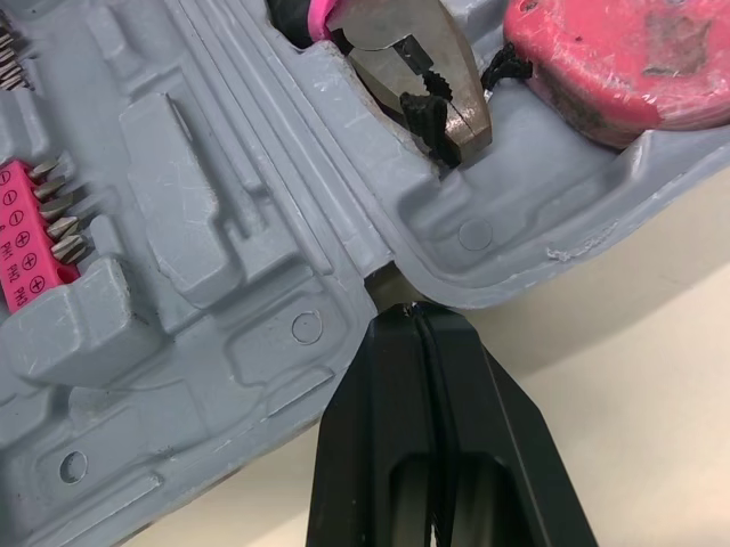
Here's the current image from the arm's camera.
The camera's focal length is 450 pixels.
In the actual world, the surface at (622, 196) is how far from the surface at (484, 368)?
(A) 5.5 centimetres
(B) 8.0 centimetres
A
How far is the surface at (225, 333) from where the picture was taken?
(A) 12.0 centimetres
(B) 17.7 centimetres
A
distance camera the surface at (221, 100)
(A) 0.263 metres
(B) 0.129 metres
B
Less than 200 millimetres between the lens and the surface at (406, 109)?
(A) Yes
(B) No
A
